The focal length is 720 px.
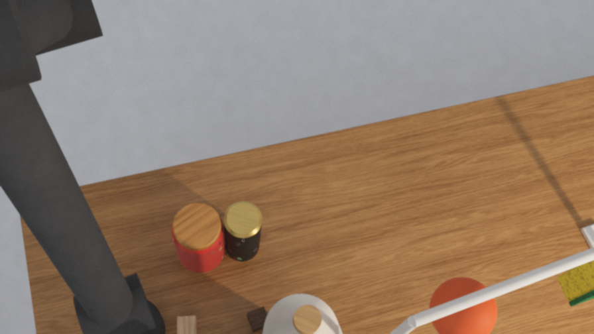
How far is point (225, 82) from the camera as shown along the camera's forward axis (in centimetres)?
215.3

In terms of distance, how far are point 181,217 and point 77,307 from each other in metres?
0.188

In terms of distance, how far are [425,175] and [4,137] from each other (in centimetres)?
78.6

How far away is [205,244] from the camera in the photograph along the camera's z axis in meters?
0.973

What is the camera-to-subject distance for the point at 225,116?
6.925 feet

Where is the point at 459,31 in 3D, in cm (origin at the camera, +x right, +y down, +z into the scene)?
(51.5, -43.1, 229.0)

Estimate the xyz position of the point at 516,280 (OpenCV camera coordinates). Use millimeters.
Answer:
(205, 106, 673)

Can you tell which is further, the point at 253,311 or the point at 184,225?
the point at 253,311

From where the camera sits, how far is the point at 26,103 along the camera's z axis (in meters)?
0.514

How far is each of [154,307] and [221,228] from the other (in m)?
0.159

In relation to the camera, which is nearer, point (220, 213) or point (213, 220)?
point (213, 220)

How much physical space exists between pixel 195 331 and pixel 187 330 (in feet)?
0.041

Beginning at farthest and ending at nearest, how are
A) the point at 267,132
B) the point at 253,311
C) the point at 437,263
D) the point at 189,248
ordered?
the point at 267,132 > the point at 437,263 > the point at 253,311 > the point at 189,248

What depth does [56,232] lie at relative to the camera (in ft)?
2.124

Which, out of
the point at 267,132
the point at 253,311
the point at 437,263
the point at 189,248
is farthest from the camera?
the point at 267,132

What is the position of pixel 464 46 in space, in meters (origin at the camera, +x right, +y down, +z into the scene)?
(0.527, -0.379, 2.270)

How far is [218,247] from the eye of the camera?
3.321 feet

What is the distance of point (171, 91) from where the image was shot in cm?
212.7

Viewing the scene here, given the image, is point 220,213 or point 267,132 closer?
point 220,213

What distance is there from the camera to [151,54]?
2169mm

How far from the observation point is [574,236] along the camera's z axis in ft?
3.809

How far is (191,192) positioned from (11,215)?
1015mm

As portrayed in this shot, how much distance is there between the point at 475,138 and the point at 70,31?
2.442 ft
